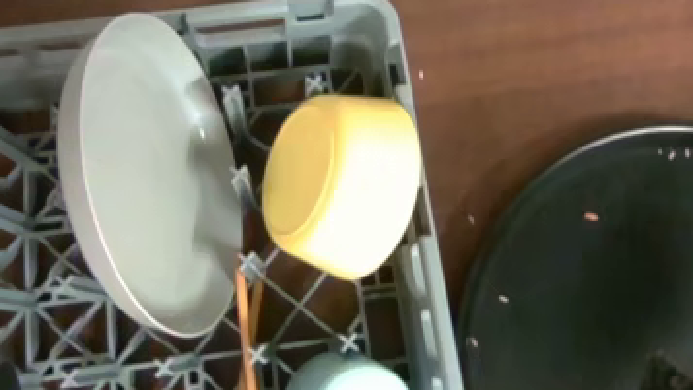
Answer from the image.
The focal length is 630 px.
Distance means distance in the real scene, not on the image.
> How far is it from point (x=206, y=338) over to point (x=666, y=344)?
32.9cm
> How far is it from point (x=690, y=61) over to point (x=476, y=61)?
18.0cm
> How far is it from point (x=470, y=292) over to point (x=132, y=272)?
23.8cm
